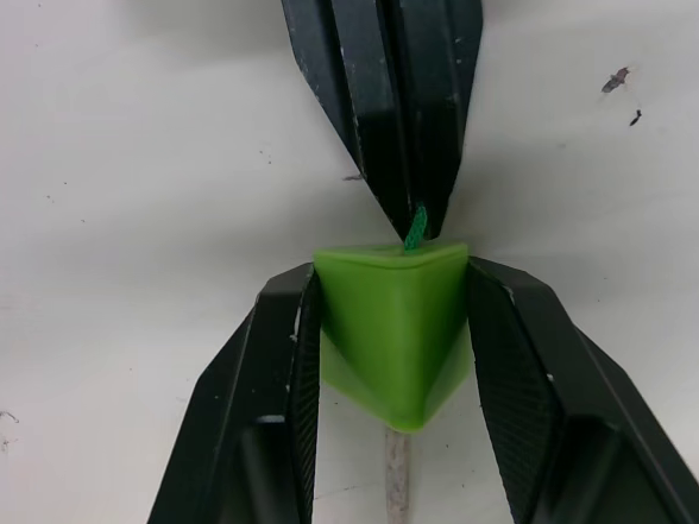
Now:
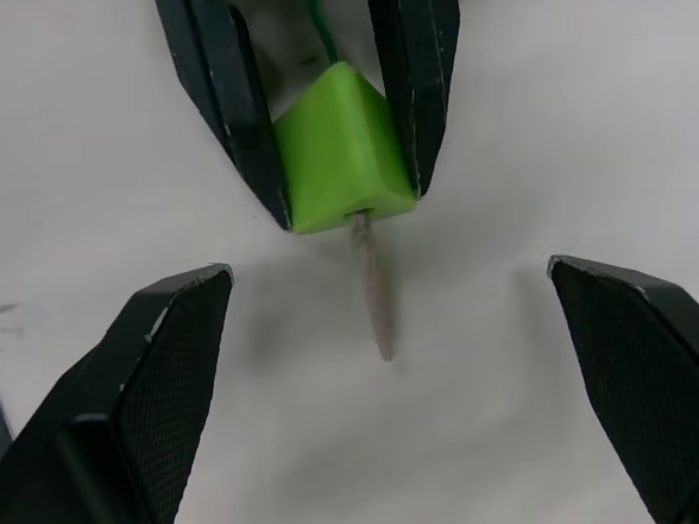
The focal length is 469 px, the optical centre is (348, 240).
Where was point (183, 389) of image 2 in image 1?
on the gripper
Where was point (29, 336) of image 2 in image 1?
[14, 448]
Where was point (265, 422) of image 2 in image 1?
out of view
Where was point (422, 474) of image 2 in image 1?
out of view
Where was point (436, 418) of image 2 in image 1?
out of view
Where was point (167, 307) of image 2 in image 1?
on the gripper
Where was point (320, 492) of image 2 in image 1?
out of view
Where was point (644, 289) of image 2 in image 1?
on the gripper
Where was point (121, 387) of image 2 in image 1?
on the gripper
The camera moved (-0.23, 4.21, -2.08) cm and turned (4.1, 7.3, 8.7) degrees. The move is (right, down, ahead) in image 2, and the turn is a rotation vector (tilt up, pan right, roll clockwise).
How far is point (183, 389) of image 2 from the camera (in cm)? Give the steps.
In image 1: it moves with the camera, so can't triangulate
Depth by eye ≈ 7.4 cm
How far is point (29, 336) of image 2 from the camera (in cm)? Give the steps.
In image 1: (14, 448)
Lens distortion: small
Corrected for the turn = (14, 448) rotated by (-4.1, -7.3, -8.7) degrees = (-57, 576)
Disparity in y = 576 − 336 = 240 px
Pixels from centre = 576 − 240 = 336 px
Depth = (focal length × move down − pixels from centre × move ahead) / disparity = (469 × 4.21 − 336 × (-2.08)) / 240 = (1974.49 − (-698.88)) / 240 = 2673.37 / 240 = 11.1 cm
